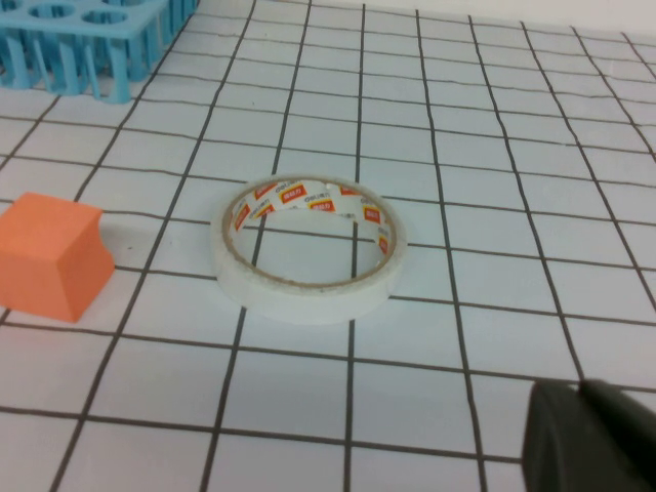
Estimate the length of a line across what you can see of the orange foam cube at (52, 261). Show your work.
Physical span ≈ 4.9 cm
Edge pixels: (41, 315), (66, 200)
Span in the image = √((66 - 41)² + (315 - 200)²) = 118 px
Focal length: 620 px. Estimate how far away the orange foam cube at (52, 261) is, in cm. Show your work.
Depth = focal length · physical span / span in the image = 620 · 4.9 / 118 = 25.7 cm
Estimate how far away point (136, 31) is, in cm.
37.1
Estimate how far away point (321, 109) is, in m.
0.41
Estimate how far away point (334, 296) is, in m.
0.26
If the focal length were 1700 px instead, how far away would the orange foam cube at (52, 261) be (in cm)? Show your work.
Depth = focal length · physical span / span in the image = 1700 · 4.9 / 118 = 70.6 cm
